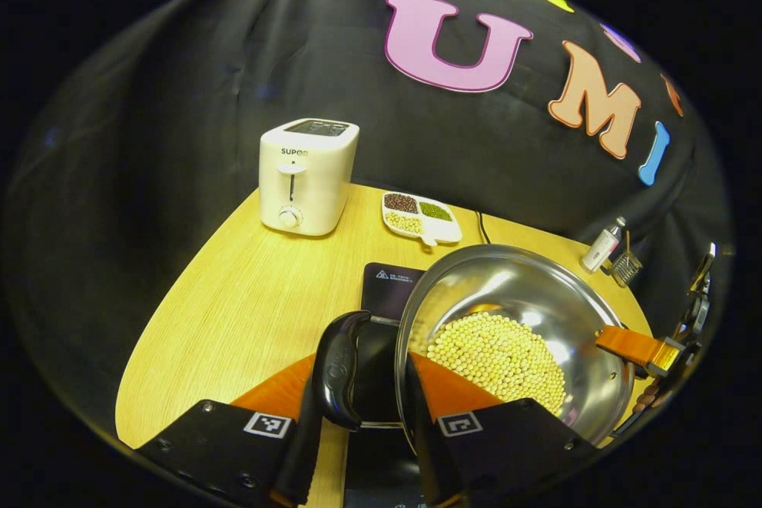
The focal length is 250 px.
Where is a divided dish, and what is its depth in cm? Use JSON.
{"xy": [422, 218], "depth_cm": 45.7}
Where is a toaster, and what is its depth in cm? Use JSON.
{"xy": [308, 176], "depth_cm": 28.9}
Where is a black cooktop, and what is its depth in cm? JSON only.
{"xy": [390, 289], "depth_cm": 24.3}
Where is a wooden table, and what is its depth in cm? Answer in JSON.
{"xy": [242, 312], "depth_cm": 22.3}
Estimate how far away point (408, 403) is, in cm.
8.4
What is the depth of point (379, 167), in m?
0.531
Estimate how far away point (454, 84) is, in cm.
37.3
